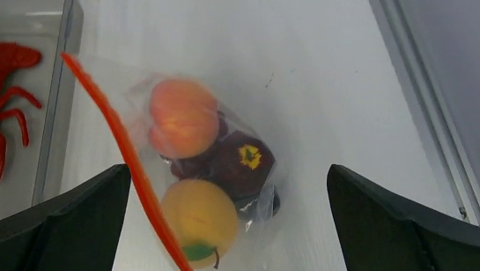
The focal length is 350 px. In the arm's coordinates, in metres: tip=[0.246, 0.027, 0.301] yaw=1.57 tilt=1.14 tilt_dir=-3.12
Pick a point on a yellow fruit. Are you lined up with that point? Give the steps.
Yellow fruit: pixel (199, 213)
Going straight down, the gripper lands at: (238, 202)
Gap right in the picture: about -0.034 m
Gap up in the picture: about -0.010 m
Picture right, in the arm's axes = (cos(yaw), sin(yaw)) = (cos(1.57), sin(1.57)) = (0.001, 1.000)
Picture up, in the arm's axes = (-sin(yaw), cos(yaw)) = (-1.000, 0.001)
Move = gap right * picture right + gap up * picture up = -0.034 * (0.001, 1.000) + (-0.010) * (-1.000, 0.001) = (0.010, -0.034) m
Target = tip + move = (0.246, 0.027) + (0.010, -0.034) = (0.256, -0.007) m
Length of the move = sqrt(0.010^2 + (-0.034)^2) = 0.035 m
Lined up (within 0.02 m)? 0.035 >= 0.02, so no
